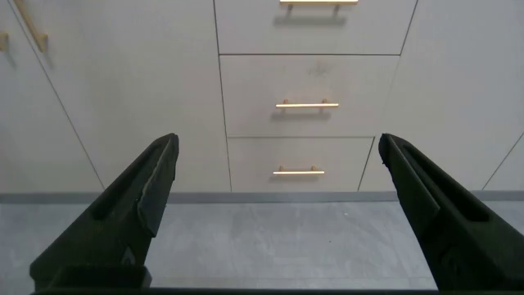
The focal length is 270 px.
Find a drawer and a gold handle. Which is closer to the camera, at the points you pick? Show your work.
Drawer: at (259, 155), depth ≈ 73.5 cm
Gold handle: at (38, 36), depth ≈ 54.5 cm
Comparison: 54.5 < 73.5
Closer: gold handle
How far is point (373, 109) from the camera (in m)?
0.64
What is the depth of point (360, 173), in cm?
77.0
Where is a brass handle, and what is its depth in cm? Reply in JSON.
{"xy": [324, 105], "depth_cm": 62.7}
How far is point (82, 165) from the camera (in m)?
0.77
